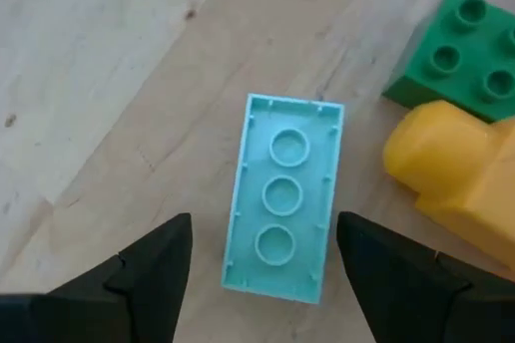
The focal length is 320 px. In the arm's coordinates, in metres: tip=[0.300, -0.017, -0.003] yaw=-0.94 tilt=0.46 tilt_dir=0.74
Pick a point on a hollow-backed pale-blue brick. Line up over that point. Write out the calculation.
Hollow-backed pale-blue brick: at (282, 199)
Where the gripper would land: (262, 223)
Error right in the image ≈ 0.007 m
Error up in the image ≈ 0.008 m
Image right, in the arm's axes = (cos(yaw), sin(yaw)) = (cos(-0.94), sin(-0.94)) = (0.590, -0.808)
Image up, in the arm's axes = (-sin(yaw), cos(yaw)) = (0.808, 0.590)
Move = error right × image right + error up × image up = 0.007 × (0.590, -0.808) + 0.008 × (0.808, 0.590) = (0.011, -0.001) m
Target = tip + move = (0.300, -0.017) + (0.011, -0.001) = (0.311, -0.018) m
Length of the move = √(0.011² + (-0.001)²) = 0.011 m
Lined up to begin with (within 0.02 m)? 0.011 < 0.02, so yes
